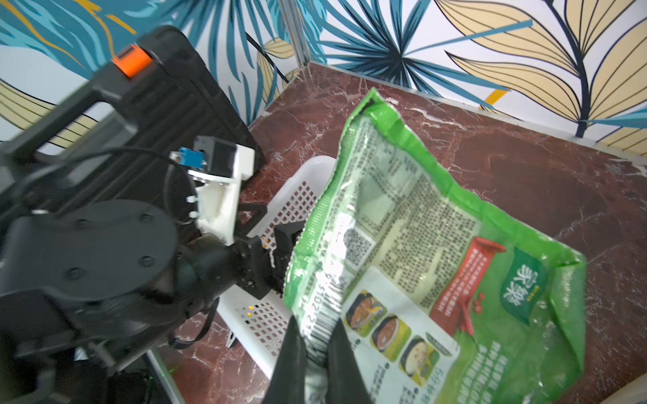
Question: what is distance of the surface at (424, 118) to the camera
No need to be exact.
Answer: Somewhere near 49 cm.

Question: Estimate the camera's range to the surface at (133, 158). No need to be exact.
Answer: The surface at (133, 158) sits about 33 cm away.

Question: Give me the range from the camera to the surface at (108, 97). No need to be exact.
Answer: It's 28 cm away.

Question: Could you figure out which of the surface at (224, 198) and the surface at (235, 13) is farther away?
Answer: The surface at (235, 13) is the farther one.

Question: camera to the surface at (337, 203) distance pls
No need to be exact.
Answer: Roughly 9 cm.

